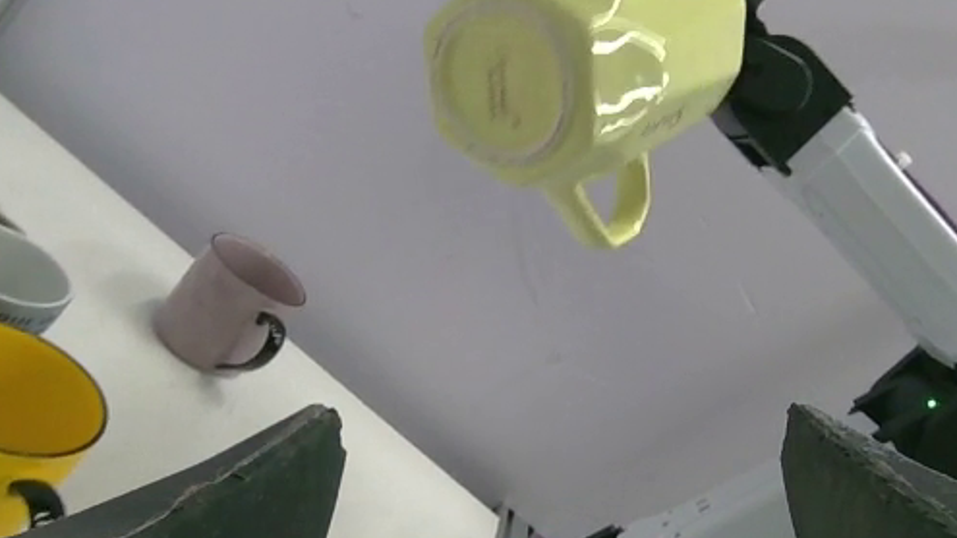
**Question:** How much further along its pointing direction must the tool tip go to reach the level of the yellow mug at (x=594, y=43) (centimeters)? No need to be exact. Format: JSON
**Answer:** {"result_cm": 11}

